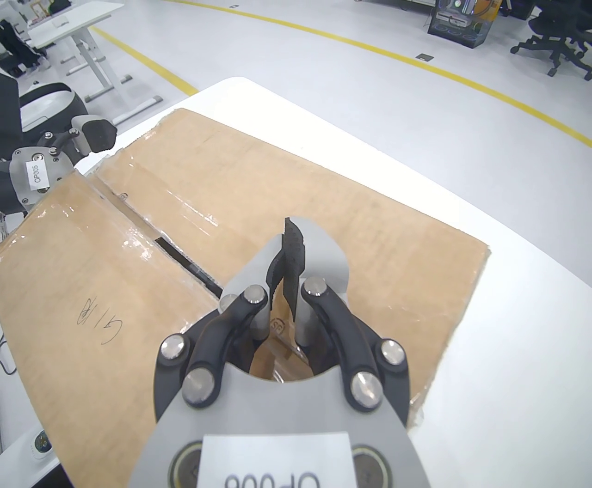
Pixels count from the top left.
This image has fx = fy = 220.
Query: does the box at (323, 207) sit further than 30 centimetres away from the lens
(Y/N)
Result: N
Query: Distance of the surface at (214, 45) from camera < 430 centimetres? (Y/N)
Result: Y
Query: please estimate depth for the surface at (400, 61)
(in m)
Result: 1.679 metres
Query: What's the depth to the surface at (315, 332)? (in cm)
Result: 8.8 centimetres
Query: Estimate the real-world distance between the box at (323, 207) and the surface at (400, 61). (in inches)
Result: 89.0 inches
